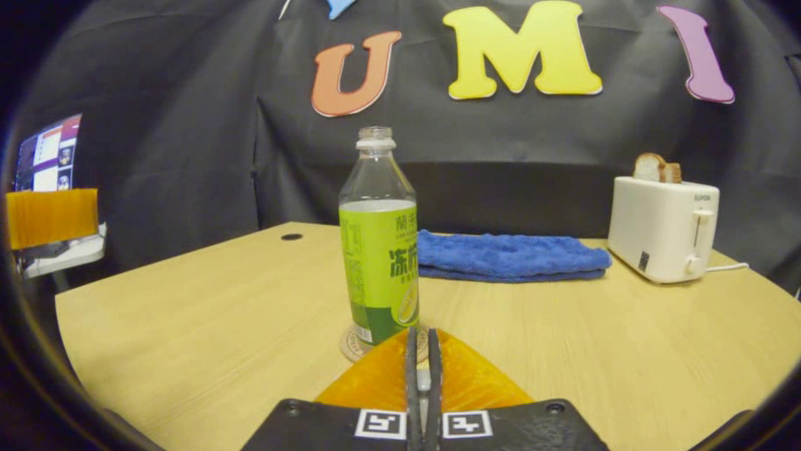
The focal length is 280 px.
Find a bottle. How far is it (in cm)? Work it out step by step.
Pixel: (377, 193)
Opposite edges: (341, 238), (416, 233)
Apparent size = √((416 - 341)² + (238 - 233)²) = 75 px
Physical size ≈ 5.6 cm
Depth = focal length × physical size / apparent size = 280 × 5.6 / 75 = 20.9 cm
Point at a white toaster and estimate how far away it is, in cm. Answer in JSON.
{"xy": [665, 213], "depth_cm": 28.8}
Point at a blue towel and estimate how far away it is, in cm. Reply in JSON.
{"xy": [491, 257], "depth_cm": 44.4}
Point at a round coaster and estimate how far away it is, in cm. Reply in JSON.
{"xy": [354, 349], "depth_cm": 22.7}
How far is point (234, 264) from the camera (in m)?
0.461
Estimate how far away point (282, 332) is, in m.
0.252
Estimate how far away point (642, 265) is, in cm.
33.6
